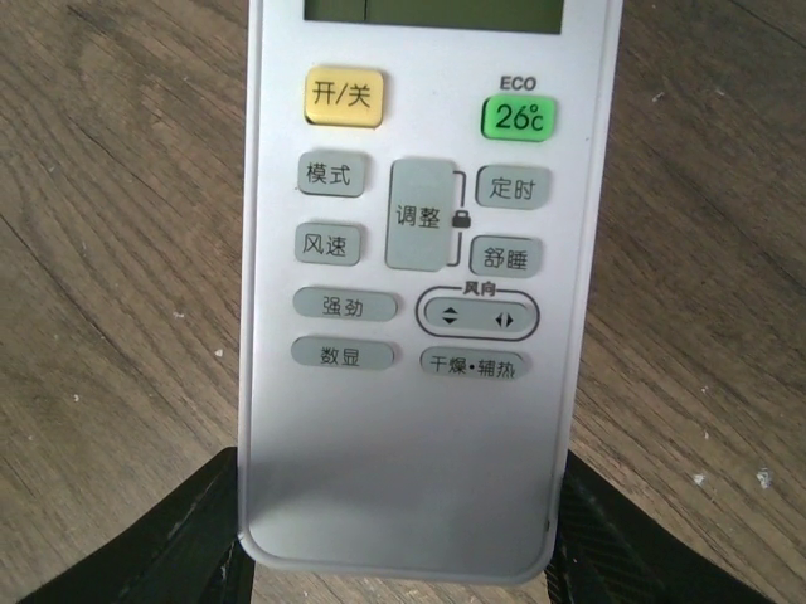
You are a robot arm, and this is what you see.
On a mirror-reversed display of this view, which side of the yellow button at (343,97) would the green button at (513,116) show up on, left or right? Left
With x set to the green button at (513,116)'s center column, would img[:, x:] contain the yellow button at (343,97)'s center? No
